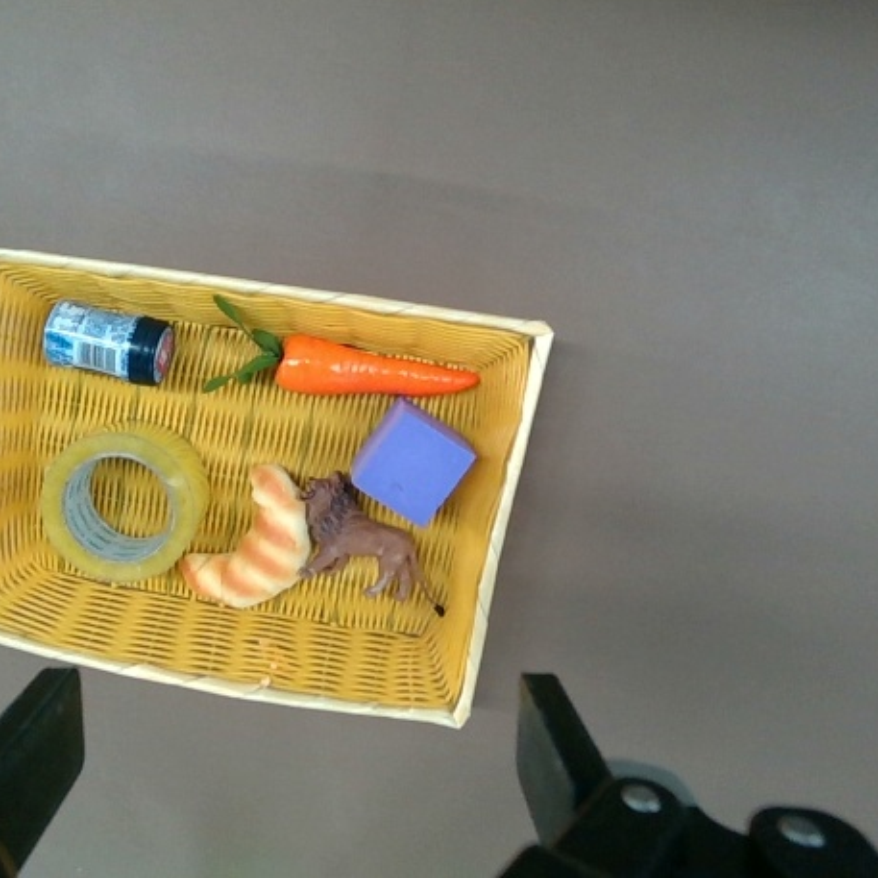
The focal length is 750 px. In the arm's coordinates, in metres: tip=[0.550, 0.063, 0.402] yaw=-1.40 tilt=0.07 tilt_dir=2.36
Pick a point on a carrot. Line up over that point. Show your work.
Carrot: at (310, 364)
Where the gripper would land: (365, 417)
Gap right in the image ≈ -0.036 m
Gap up in the image ≈ 0.043 m
Image right, in the arm's axes = (cos(yaw), sin(yaw)) = (cos(-1.40), sin(-1.40)) = (0.170, -0.985)
Image up, in the arm's axes = (-sin(yaw), cos(yaw)) = (0.985, 0.170)
Move = gap right × image right + gap up × image up = -0.036 × (0.170, -0.985) + 0.043 × (0.985, 0.170) = (0.036, 0.043) m
New position = tip + move = (0.550, 0.063) + (0.036, 0.043) = (0.586, 0.106) m
Distance to move = √(0.036² + 0.043²) = 0.056 m
Lined up before the move (within 0.02 m)? 0.056 ≥ 0.02, so no
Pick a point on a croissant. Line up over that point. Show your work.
Croissant: at (243, 579)
Where the gripper would land: (365, 417)
Gap right in the image ≈ -0.090 m
Gap up in the image ≈ -0.115 m
Image right, in the arm's axes = (cos(yaw), sin(yaw)) = (cos(-1.40), sin(-1.40)) = (0.170, -0.985)
Image up, in the arm's axes = (-sin(yaw), cos(yaw)) = (0.985, 0.170)
Move = gap right × image right + gap up × image up = -0.090 × (0.170, -0.985) + (-0.115) × (0.985, 0.170) = (-0.129, 0.069) m
New position = tip + move = (0.550, 0.063) + (-0.129, 0.069) = (0.421, 0.132) m
Distance to move = √((-0.129)² + 0.069²) = 0.146 m
Lined up before the move (within 0.02 m)? 0.146 ≥ 0.02, so no
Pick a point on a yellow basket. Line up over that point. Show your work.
Yellow basket: at (323, 646)
Where the gripper would land: (365, 417)
Gap right in the image ≈ -0.033 m
Gap up in the image ≈ -0.175 m
Image right, in the arm's axes = (cos(yaw), sin(yaw)) = (cos(-1.40), sin(-1.40)) = (0.170, -0.985)
Image up, in the arm's axes = (-sin(yaw), cos(yaw)) = (0.985, 0.170)
Move = gap right × image right + gap up × image up = -0.033 × (0.170, -0.985) + (-0.175) × (0.985, 0.170) = (-0.178, 0.003) m
New position = tip + move = (0.550, 0.063) + (-0.178, 0.003) = (0.372, 0.066) m
Distance to move = √((-0.178)² + 0.003²) = 0.178 m
Lined up before the move (within 0.02 m)? 0.178 ≥ 0.02, so no
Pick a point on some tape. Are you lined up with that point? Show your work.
Tape: at (110, 556)
Where the gripper would land: (365, 417)
Gap right in the image ≈ -0.186 m
Gap up in the image ≈ -0.095 m
Image right, in the arm's axes = (cos(yaw), sin(yaw)) = (cos(-1.40), sin(-1.40)) = (0.170, -0.985)
Image up, in the arm's axes = (-sin(yaw), cos(yaw)) = (0.985, 0.170)
Move = gap right × image right + gap up × image up = -0.186 × (0.170, -0.985) + (-0.095) × (0.985, 0.170) = (-0.125, 0.167) m
New position = tip + move = (0.550, 0.063) + (-0.125, 0.167) = (0.425, 0.230) m
Distance to move = √((-0.125)² + 0.167²) = 0.209 m
Lined up (within 0.02 m)? 0.209 ≥ 0.02, so no
